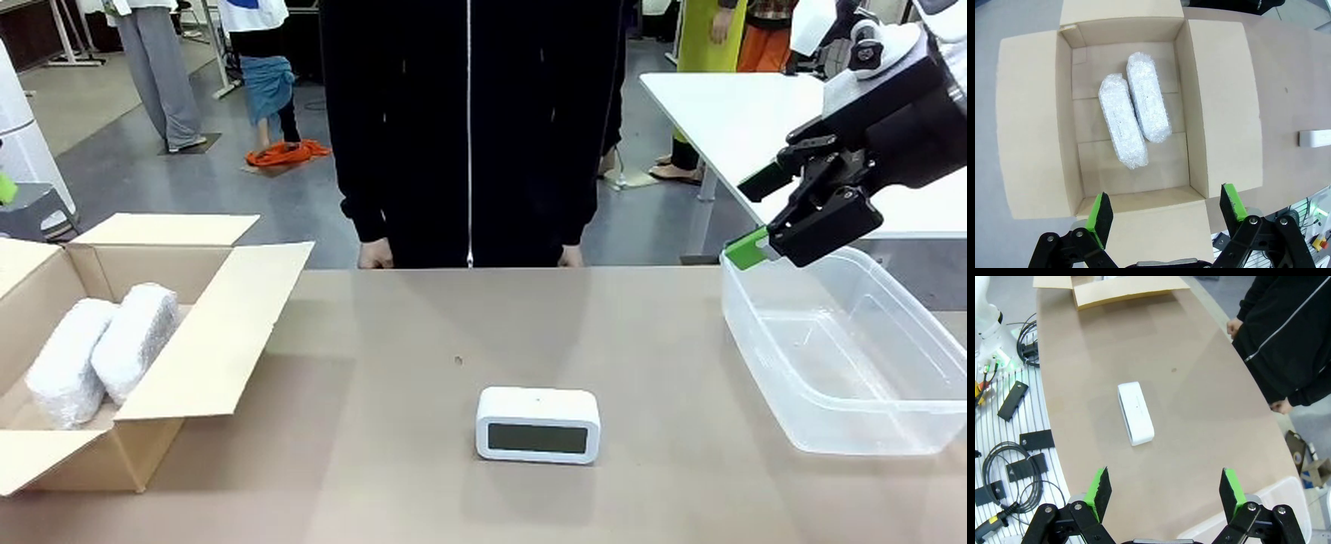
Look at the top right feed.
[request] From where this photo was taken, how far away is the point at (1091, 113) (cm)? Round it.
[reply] 42 centimeters
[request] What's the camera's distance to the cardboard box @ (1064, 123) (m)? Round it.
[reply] 0.35 meters
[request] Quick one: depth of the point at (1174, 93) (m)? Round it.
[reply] 0.45 meters
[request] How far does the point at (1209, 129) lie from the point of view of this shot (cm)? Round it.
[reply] 35 centimeters
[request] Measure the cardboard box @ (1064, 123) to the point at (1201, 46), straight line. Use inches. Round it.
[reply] 12 inches
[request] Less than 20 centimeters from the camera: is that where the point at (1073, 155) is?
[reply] no
